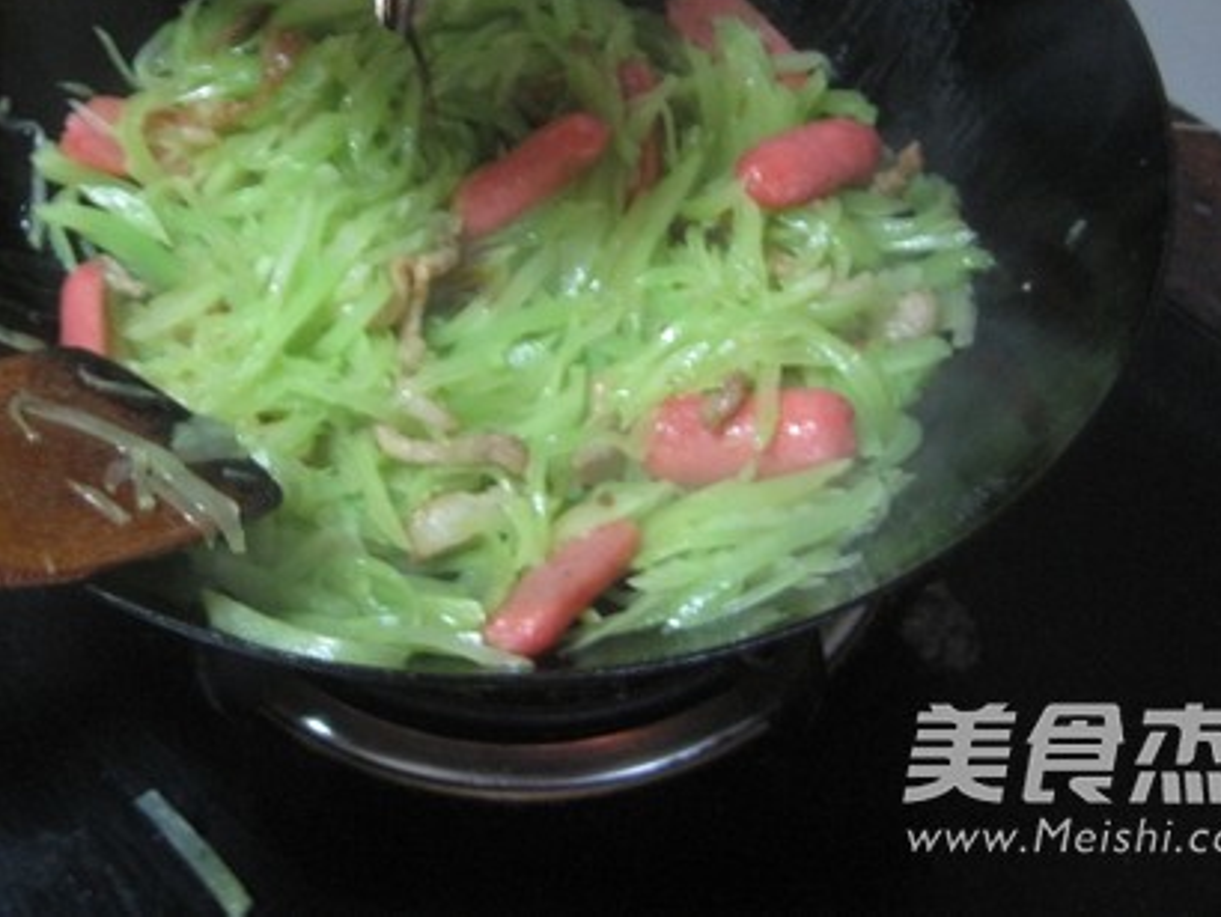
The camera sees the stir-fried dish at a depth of 66.9 centimetres.
